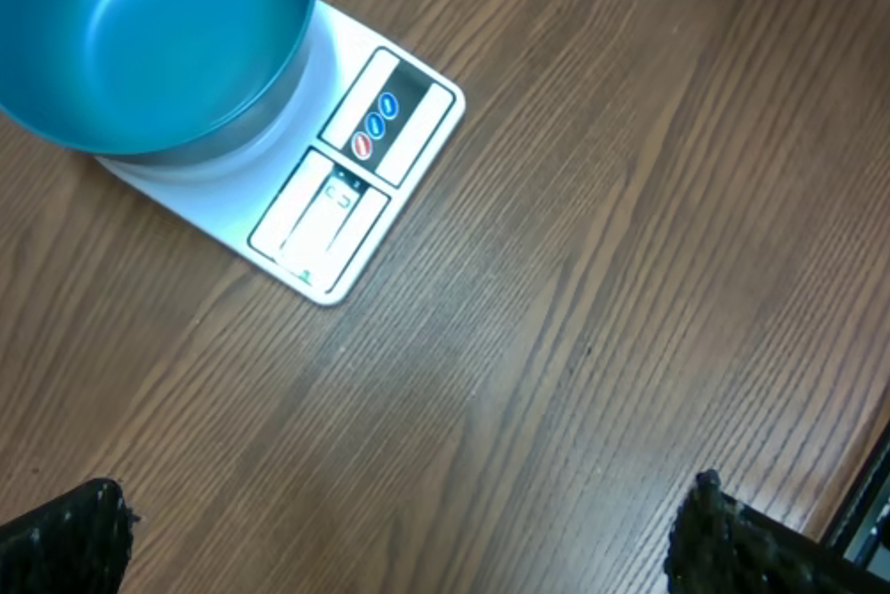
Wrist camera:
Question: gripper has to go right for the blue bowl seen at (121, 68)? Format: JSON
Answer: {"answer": false}

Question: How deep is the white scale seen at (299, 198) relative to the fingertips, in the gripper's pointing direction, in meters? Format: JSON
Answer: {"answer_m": 0.250}

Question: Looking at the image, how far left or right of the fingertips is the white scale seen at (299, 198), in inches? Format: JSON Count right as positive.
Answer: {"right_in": -2.5}

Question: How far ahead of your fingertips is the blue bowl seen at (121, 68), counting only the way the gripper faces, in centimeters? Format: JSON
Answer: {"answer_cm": 27.2}

